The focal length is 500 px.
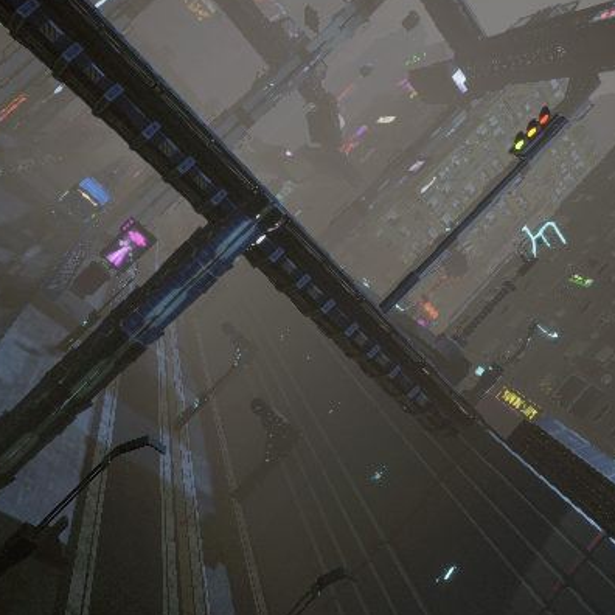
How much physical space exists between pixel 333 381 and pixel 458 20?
131 ft

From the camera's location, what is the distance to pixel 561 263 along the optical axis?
3909 cm

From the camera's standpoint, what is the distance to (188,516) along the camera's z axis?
2287cm

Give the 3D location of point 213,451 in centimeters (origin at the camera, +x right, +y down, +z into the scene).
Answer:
(-546, 840, 3177)

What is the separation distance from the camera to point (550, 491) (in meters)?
17.0

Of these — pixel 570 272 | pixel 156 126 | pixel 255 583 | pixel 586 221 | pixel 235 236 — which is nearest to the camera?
pixel 156 126

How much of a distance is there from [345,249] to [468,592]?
55842 mm

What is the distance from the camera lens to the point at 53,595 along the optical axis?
15.4 metres

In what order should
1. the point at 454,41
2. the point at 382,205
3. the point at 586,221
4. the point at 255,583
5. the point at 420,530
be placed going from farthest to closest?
the point at 382,205
the point at 454,41
the point at 586,221
the point at 255,583
the point at 420,530

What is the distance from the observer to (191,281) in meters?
16.3

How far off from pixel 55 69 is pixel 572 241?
38.5m

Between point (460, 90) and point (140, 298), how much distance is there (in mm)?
51363

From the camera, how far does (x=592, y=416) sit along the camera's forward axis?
92.6 ft

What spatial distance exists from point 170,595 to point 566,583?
1310 cm

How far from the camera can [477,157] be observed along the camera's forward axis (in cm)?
7056

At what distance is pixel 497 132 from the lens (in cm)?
7030

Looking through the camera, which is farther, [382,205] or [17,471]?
[382,205]

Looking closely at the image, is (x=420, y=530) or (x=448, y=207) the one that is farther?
(x=448, y=207)

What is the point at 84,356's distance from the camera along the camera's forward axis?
17.0 meters

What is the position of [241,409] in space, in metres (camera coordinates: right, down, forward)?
(-4.41, 6.86, 36.37)

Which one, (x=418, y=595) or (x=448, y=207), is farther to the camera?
(x=448, y=207)

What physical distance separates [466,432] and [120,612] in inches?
535

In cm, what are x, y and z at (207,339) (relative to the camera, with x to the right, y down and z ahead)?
(-952, 278, 5038)
